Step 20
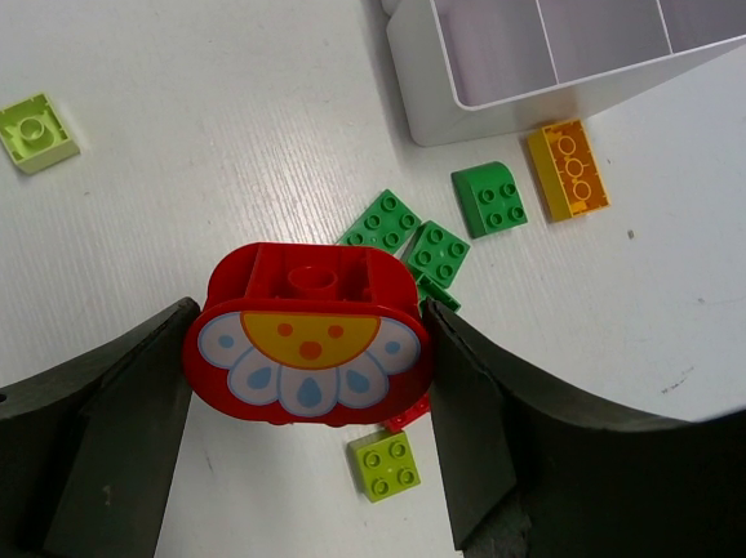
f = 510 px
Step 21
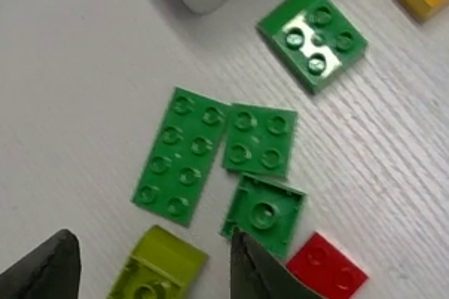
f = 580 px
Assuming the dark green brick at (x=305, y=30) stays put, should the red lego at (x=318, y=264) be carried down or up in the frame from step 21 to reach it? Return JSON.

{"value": "up"}

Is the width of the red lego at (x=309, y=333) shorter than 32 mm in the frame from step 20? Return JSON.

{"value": false}

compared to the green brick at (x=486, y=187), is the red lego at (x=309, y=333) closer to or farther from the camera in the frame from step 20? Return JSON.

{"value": "closer"}

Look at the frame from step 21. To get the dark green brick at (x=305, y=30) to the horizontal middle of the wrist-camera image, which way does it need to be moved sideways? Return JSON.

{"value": "left"}

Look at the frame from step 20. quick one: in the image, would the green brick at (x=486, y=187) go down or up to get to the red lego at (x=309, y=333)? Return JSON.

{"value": "down"}

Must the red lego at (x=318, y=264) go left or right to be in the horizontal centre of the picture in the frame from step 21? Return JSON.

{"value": "left"}

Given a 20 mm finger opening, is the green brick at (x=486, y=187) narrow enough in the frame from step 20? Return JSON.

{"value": false}

